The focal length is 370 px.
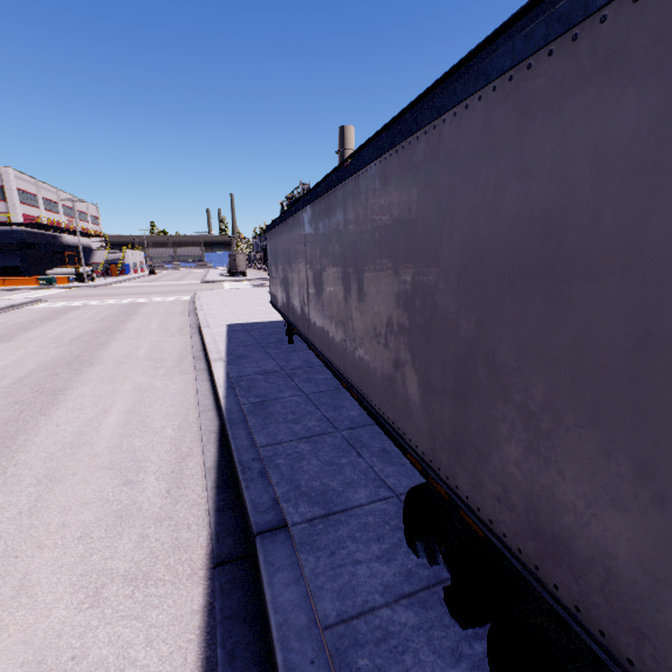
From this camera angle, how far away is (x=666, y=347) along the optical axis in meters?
1.24

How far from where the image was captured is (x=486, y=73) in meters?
1.97

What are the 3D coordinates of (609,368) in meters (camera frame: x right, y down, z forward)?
(1.06, 0.13, 1.44)

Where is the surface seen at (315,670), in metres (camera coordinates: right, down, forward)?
(-0.13, 2.17, 2.40)

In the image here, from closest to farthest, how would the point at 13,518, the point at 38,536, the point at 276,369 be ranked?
the point at 38,536
the point at 13,518
the point at 276,369

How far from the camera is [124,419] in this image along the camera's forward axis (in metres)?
7.09

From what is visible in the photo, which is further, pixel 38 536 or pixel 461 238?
pixel 38 536

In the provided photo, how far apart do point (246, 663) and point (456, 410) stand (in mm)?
2360

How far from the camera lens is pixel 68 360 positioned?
1158cm

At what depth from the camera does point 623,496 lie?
142cm

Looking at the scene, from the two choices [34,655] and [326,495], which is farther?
[326,495]

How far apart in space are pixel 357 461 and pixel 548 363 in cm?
359

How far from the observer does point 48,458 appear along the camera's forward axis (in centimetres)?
576

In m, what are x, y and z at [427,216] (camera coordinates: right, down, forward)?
(0.66, -0.85, 2.68)

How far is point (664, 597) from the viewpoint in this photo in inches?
50.9

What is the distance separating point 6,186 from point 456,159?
221ft

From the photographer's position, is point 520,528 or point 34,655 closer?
point 520,528

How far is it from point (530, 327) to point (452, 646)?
231 cm

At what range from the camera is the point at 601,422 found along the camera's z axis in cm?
148

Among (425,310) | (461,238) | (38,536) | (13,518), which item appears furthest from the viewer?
(13,518)

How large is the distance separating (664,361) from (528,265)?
72 cm

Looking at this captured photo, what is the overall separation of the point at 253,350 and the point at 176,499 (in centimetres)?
657

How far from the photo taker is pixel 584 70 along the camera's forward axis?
4.77 feet
